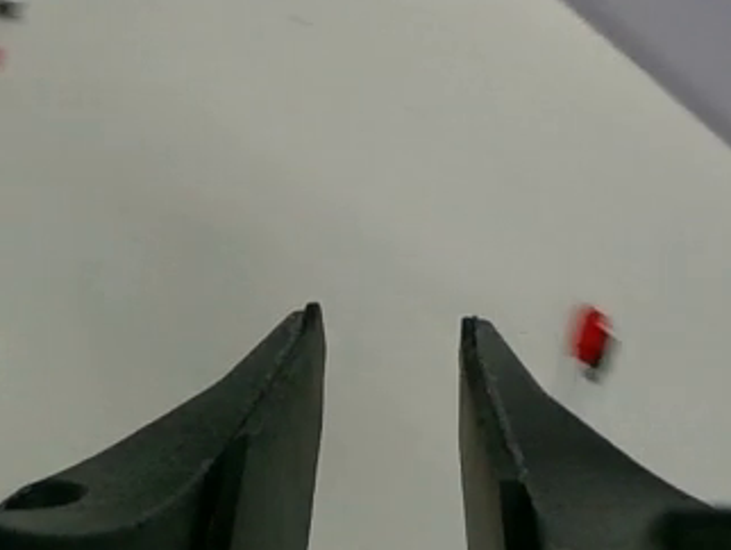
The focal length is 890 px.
What is the depth value of the spot at (180, 303)?
A) 208 mm
B) 1653 mm
C) 415 mm
D) 828 mm
C
camera to the spot at (266, 278) distance pls
A) 191 mm
B) 291 mm
C) 442 mm
D) 671 mm
C
Looking at this photo, would you say the spot at (14, 482) is nearer to the camera than the spot at (212, 407)?
A) Yes
B) No
B
